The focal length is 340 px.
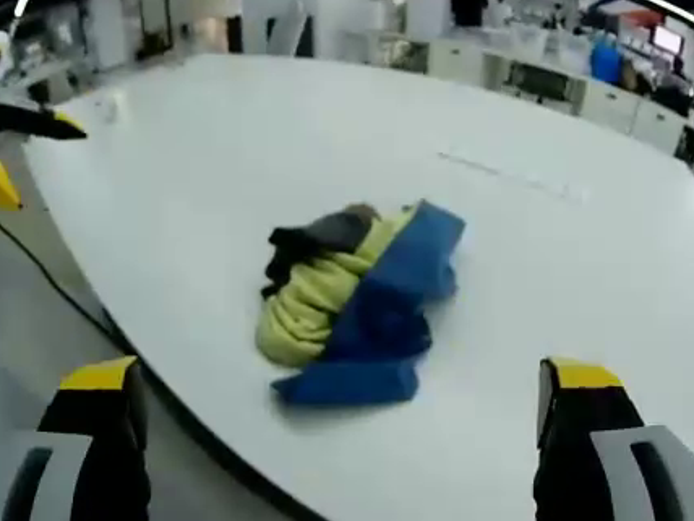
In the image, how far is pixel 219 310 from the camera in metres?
0.338

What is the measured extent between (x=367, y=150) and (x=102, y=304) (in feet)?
1.660

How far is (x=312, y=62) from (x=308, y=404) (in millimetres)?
1384

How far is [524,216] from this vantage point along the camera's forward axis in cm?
46.5

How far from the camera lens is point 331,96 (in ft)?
2.876

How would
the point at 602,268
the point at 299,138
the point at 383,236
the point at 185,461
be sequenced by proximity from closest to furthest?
1. the point at 185,461
2. the point at 383,236
3. the point at 602,268
4. the point at 299,138

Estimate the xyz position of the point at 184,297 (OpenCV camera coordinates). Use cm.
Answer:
(-17.7, 4.5, 34.8)

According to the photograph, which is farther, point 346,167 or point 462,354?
point 346,167

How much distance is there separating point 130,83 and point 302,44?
1809 mm

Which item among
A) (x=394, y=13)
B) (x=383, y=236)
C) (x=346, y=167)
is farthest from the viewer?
(x=394, y=13)

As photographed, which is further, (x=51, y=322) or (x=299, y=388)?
(x=51, y=322)

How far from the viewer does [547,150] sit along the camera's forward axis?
2.150 feet

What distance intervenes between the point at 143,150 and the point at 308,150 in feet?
1.248

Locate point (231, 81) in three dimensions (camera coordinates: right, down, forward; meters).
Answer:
(-0.413, -0.621, 1.052)

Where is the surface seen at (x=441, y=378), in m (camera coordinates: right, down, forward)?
(0.083, 0.107, 0.286)

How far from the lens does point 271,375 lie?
28.8 centimetres

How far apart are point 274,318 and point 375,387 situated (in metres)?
0.106

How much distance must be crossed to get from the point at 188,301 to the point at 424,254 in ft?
0.813

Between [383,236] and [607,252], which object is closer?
[383,236]

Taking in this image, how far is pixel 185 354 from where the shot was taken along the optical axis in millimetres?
296

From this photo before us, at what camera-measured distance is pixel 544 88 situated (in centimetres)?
256.4

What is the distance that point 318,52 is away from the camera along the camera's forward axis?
8.425ft

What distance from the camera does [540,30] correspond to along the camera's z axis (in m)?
1.645
